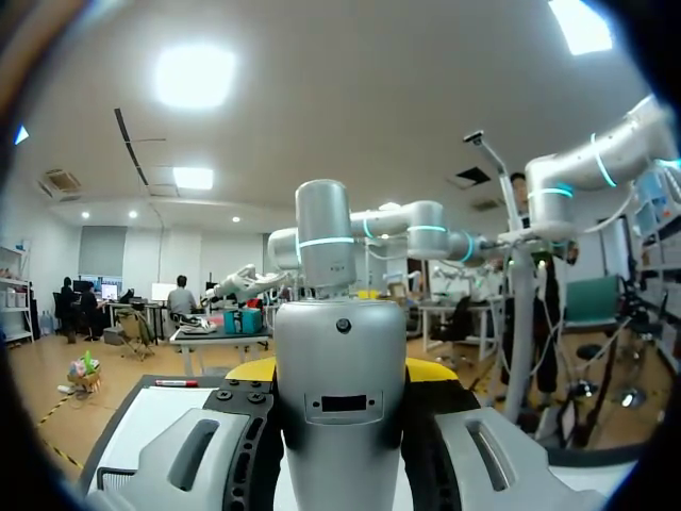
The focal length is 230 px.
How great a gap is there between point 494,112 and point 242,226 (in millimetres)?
4838

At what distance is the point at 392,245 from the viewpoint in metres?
5.47

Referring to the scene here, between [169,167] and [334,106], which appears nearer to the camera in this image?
[334,106]

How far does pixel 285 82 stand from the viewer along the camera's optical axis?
1340 mm

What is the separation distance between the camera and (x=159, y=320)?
3298mm

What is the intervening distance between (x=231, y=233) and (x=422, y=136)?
4299 mm

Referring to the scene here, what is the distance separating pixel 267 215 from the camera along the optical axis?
163.85 inches

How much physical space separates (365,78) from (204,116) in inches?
59.68

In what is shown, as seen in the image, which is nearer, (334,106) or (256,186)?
(334,106)

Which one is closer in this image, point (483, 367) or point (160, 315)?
point (483, 367)

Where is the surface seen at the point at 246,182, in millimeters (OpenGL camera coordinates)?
(-1483, 1203, -2972)

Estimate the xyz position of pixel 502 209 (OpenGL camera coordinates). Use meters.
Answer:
(3.251, 1.125, -3.762)

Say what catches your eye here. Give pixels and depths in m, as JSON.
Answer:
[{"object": "probe", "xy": [338, 395], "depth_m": 0.066}, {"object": "red marker", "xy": [176, 382], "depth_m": 0.462}]

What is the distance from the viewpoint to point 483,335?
7.860ft

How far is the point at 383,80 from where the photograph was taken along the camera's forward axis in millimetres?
1367

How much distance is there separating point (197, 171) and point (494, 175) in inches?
167.53

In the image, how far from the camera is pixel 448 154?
238.3 cm

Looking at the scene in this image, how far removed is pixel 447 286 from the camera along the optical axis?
11.164ft
